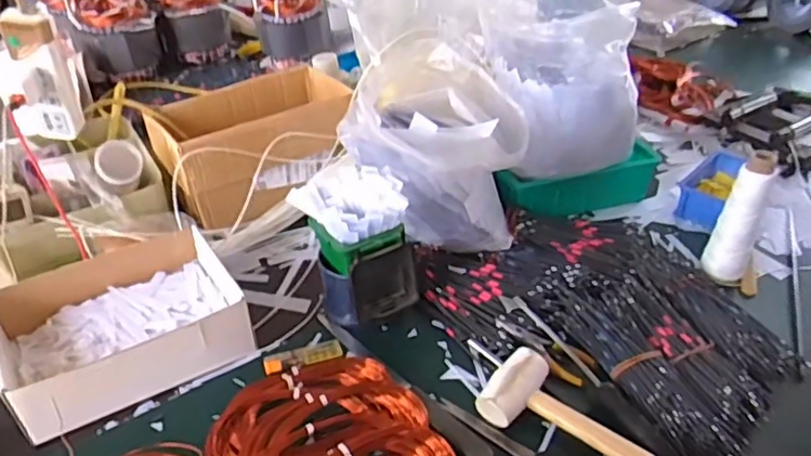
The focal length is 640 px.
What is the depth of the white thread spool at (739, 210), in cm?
78.8
